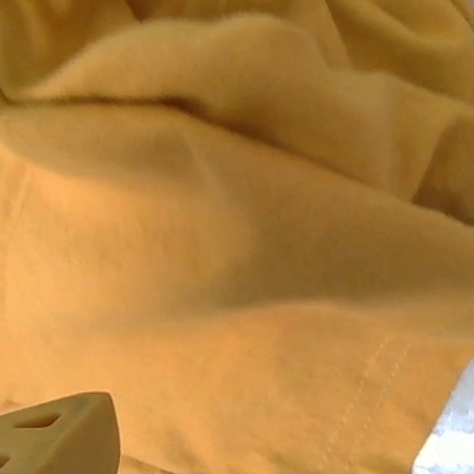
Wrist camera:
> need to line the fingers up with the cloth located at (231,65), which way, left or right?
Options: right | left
left
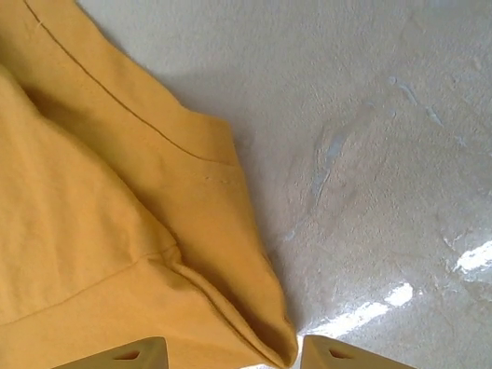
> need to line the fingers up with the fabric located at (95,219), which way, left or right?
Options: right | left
left
